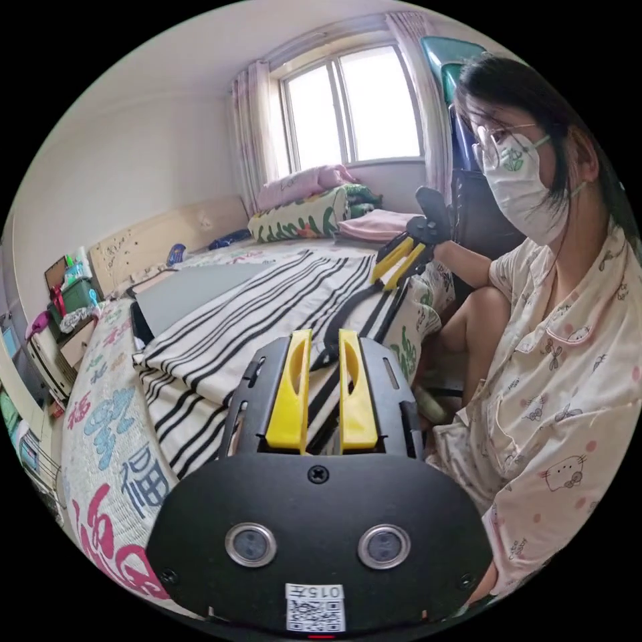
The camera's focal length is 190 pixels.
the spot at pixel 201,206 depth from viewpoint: 6 feet
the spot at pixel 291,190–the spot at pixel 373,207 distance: 2 feet
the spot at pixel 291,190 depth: 4 feet
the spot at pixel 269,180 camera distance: 5 feet
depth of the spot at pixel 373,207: 4 feet
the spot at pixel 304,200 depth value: 4 feet
